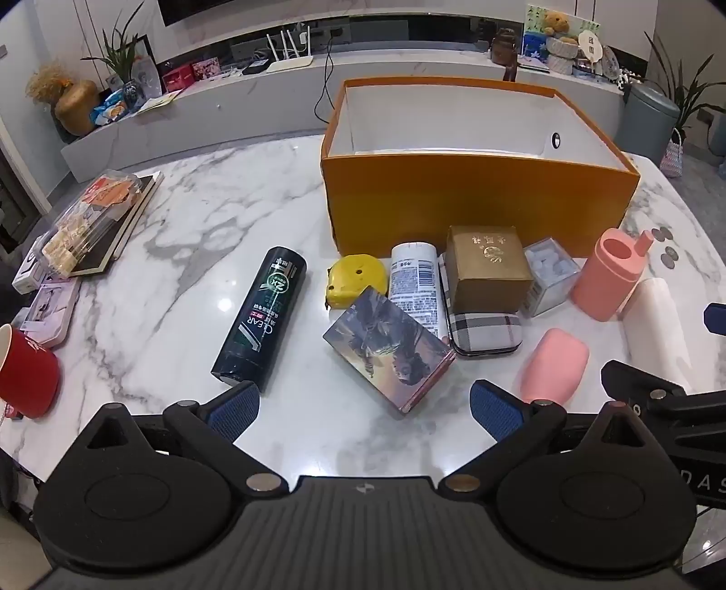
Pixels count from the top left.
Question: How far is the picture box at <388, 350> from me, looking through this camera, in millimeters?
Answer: 240mm

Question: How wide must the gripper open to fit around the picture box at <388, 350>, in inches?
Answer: 2.2in

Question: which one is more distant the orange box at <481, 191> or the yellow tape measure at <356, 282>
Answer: the yellow tape measure

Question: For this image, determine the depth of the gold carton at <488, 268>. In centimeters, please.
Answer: 23.0cm

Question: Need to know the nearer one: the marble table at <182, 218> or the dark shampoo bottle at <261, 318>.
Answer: the dark shampoo bottle

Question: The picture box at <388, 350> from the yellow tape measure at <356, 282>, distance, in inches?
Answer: 3.0in

